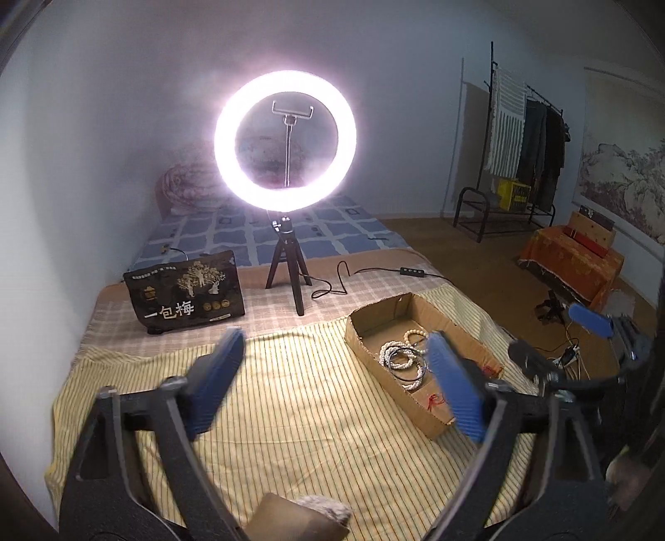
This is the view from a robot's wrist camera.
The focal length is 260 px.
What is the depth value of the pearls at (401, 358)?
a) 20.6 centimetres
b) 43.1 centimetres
b) 43.1 centimetres
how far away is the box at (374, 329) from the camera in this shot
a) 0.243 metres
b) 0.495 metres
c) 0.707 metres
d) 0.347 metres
b) 0.495 metres
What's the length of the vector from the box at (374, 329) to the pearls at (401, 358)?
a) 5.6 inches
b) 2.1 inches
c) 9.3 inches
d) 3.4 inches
d) 3.4 inches
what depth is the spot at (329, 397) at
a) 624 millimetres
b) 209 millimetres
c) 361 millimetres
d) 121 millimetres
c) 361 millimetres
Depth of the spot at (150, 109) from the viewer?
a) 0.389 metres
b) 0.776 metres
b) 0.776 metres
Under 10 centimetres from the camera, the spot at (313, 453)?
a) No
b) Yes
a) No
